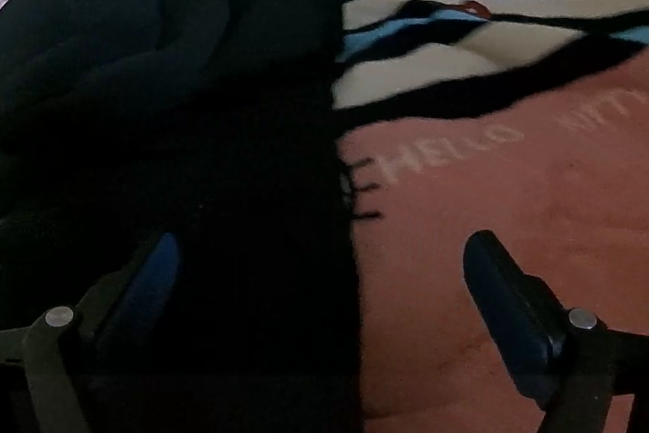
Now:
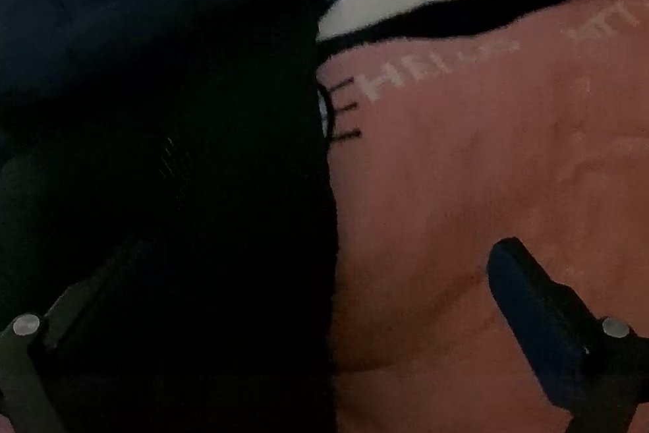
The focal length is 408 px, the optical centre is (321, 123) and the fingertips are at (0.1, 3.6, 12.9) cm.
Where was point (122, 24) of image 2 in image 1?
[138, 75]
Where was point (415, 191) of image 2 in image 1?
[428, 269]
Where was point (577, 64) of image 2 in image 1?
[570, 155]
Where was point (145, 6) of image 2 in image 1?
[163, 59]
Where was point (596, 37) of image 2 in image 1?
[588, 127]
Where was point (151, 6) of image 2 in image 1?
[170, 61]
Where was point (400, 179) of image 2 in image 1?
[415, 258]
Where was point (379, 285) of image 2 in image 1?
[398, 345]
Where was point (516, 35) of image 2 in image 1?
[517, 123]
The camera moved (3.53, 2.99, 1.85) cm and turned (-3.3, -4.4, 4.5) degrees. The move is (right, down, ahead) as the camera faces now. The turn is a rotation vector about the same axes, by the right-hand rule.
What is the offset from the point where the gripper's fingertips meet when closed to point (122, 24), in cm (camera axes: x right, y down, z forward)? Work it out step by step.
Same point in image 1: (138, 75)
Lens distortion: too large to triangulate
Estimated depth: about 28.3 cm
Right of the camera: about -15.5 cm
Down from the camera: about -7.7 cm
Offset = (right, down, depth) - fingertips = (-15.5, -7.7, 28.3) - (0.1, 3.6, 12.9) = (-15.6, -11.3, 15.4) cm
Is that point where the fingertips would close? no
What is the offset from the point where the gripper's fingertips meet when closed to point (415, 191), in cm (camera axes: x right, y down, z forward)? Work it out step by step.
Same point in image 1: (428, 269)
Lens distortion: too large to triangulate
Estimated depth: about 18.3 cm
Right of the camera: about 4.3 cm
Down from the camera: about 3.2 cm
Offset = (right, down, depth) - fingertips = (4.3, 3.2, 18.3) - (0.1, 3.6, 12.9) = (4.2, -0.4, 5.4) cm
Is that point where the fingertips would close? no
